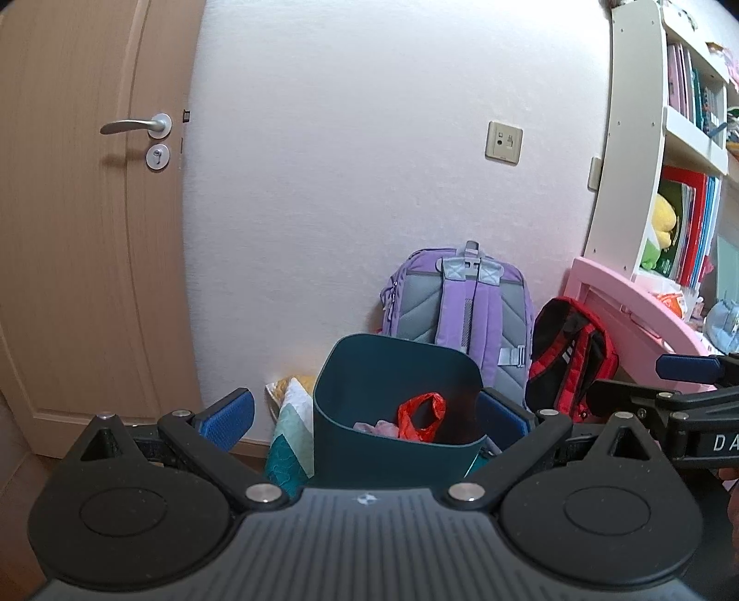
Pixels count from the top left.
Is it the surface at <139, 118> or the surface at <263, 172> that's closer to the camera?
the surface at <139, 118>
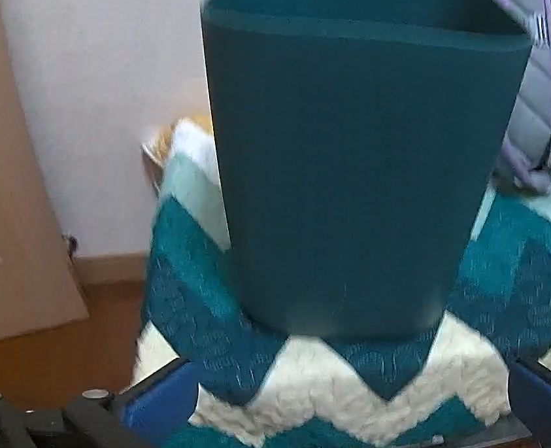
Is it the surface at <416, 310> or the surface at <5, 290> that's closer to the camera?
the surface at <416, 310>
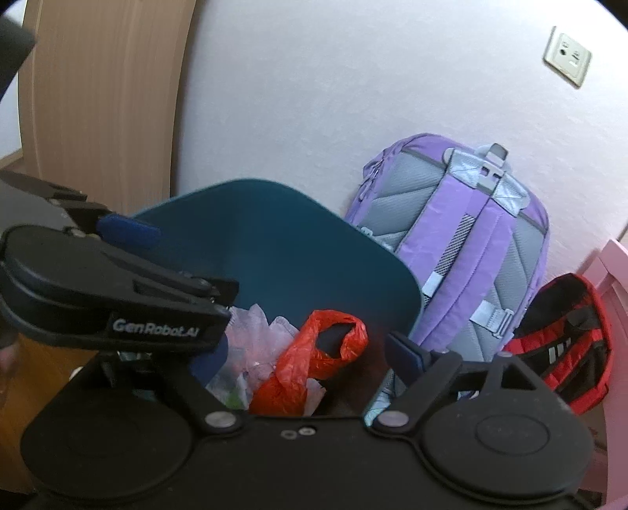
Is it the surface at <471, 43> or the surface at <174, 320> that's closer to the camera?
the surface at <174, 320>
